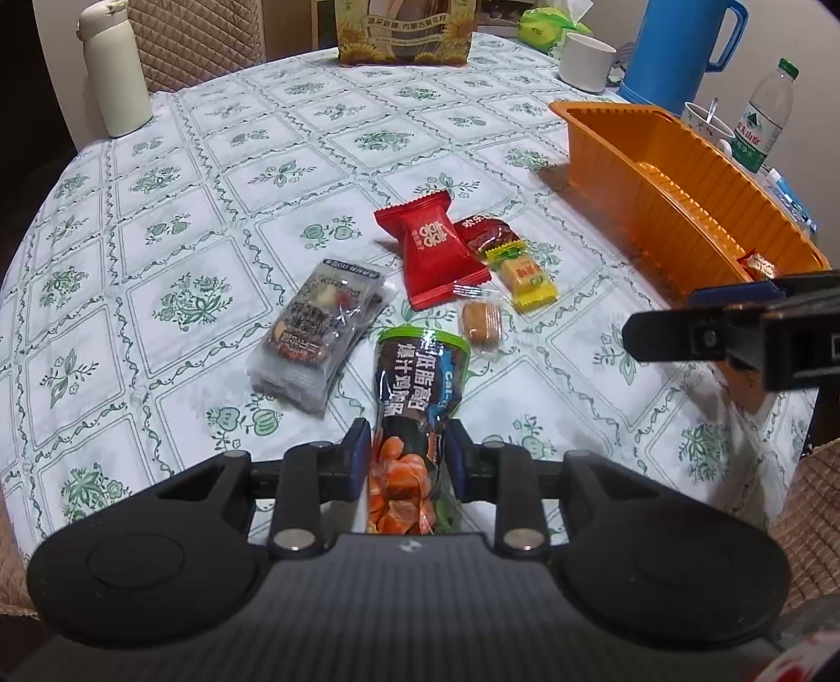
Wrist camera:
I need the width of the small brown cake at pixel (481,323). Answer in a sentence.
The width across the small brown cake at pixel (481,323) works out to 2.3 cm.
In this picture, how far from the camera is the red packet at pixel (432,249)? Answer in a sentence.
Along the camera's viewing axis, the red packet at pixel (432,249) is 21.7 cm out.
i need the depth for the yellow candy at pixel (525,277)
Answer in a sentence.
The depth of the yellow candy at pixel (525,277) is 22.6 cm.
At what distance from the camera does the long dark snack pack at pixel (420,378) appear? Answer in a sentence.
In this image, the depth of the long dark snack pack at pixel (420,378) is roughly 15.5 cm.
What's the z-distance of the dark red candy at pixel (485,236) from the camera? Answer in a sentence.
The range from the camera to the dark red candy at pixel (485,236) is 24.1 cm.
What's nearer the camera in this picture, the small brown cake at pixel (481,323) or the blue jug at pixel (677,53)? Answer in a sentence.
In this photo, of the small brown cake at pixel (481,323) and the blue jug at pixel (677,53), the one closer to the camera is the small brown cake.
